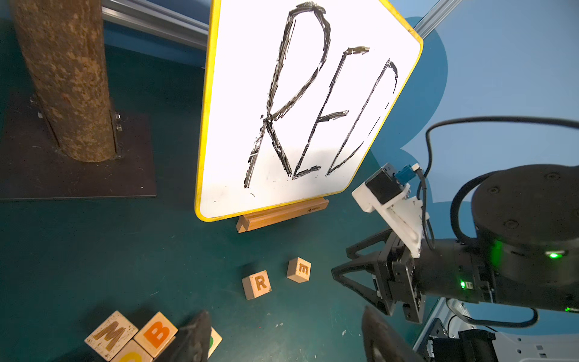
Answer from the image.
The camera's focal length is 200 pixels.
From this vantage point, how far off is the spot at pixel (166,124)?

0.347 meters

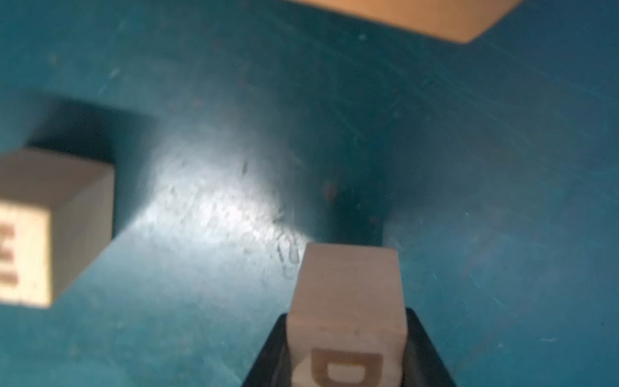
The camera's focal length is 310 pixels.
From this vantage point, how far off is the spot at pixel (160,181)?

0.116 meters

